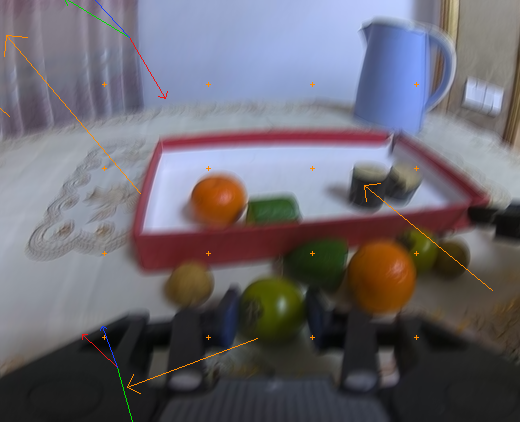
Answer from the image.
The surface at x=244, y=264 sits 201mm from the camera.
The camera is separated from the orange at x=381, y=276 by 150mm.
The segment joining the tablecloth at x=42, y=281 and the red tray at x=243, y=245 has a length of 154mm.
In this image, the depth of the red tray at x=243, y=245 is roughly 191mm.
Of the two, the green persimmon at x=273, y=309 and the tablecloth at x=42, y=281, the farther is the tablecloth.
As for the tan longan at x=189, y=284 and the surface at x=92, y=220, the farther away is the surface at x=92, y=220.
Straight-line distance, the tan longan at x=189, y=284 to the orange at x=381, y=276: 105mm.
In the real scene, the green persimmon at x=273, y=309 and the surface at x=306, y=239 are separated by 72mm, point to point.
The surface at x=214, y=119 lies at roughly 533mm from the camera.
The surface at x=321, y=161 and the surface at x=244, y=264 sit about 203mm from each other.
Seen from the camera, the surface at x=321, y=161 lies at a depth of 357mm.
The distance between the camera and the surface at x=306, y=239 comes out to 197mm.
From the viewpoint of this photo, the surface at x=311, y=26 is 992mm away.
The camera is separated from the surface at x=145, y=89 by 1229mm.
